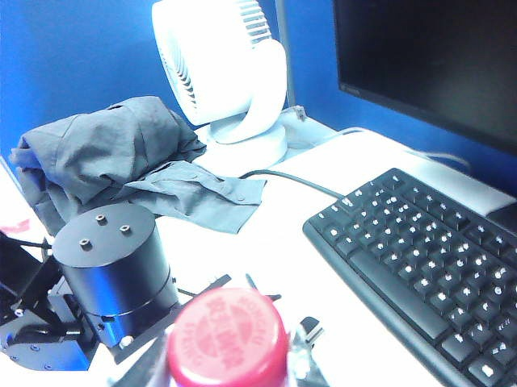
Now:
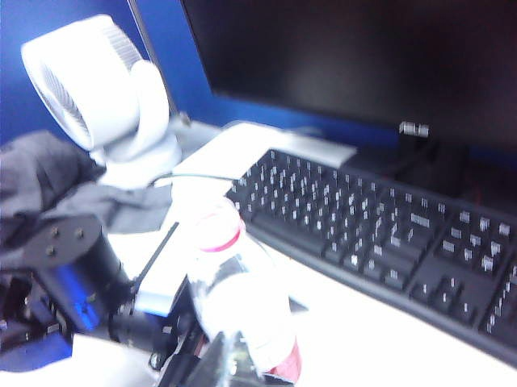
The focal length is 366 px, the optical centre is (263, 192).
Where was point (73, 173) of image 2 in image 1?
[171, 146]
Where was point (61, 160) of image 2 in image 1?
[162, 130]
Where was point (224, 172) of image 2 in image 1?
[328, 183]
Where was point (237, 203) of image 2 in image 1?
[333, 227]
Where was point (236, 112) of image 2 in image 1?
[360, 118]
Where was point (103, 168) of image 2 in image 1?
[203, 146]
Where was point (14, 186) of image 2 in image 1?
[109, 146]
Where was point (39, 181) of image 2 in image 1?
[134, 147]
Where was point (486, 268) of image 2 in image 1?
out of view
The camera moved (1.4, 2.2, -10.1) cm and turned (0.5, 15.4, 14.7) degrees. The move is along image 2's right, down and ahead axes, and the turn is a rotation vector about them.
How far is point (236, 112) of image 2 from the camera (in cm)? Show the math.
In image 1: (360, 118)
Lens distortion: small
Corrected for the turn = (360, 118) rotated by (-0.5, -15.4, -14.7) degrees = (240, 114)
Parallax in x = 240 - 236 = 4 px, too small to triangulate
Depth by eye ≈ 75.5 cm
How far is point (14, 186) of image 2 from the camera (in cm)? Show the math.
In image 1: (109, 146)
Lens distortion: small
Corrected for the turn = (109, 146) rotated by (-0.5, -15.4, -14.7) degrees = (-32, 203)
Parallax in x = -32 - 14 = -46 px
Pixels from centre = -32 - 263 = -295 px
Depth = (focal length * move right - pixels from centre * move ahead) / parallax = (366 * 1.4 - (-295) * (-10.1)) / (-46) = (512.4 - 2979.5) / (-46) = -2467.1 / (-46) = 53.6 cm
